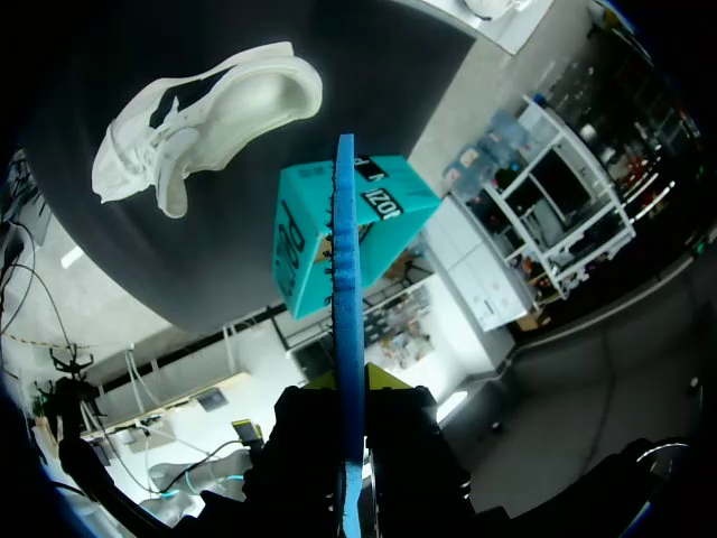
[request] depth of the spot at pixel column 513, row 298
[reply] The camera sees the spot at pixel column 513, row 298 at a depth of 2.51 metres.
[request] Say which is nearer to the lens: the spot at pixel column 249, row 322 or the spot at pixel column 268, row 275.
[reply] In this photo, of the spot at pixel column 249, row 322 and the spot at pixel column 268, row 275, the one closer to the camera is the spot at pixel column 268, row 275.
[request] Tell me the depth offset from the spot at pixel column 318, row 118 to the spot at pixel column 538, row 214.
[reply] The camera's distance to the spot at pixel column 538, row 214 is greater than its distance to the spot at pixel column 318, row 118 by 1.93 metres.
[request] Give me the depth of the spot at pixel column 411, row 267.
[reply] The estimated depth of the spot at pixel column 411, row 267 from the camera is 3.69 metres.
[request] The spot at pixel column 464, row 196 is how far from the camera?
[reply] From where the picture was taken, the spot at pixel column 464, row 196 is about 2.21 metres away.
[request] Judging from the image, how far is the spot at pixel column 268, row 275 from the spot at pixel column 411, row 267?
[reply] The actual distance between the spot at pixel column 268, row 275 and the spot at pixel column 411, row 267 is close to 3.22 metres.
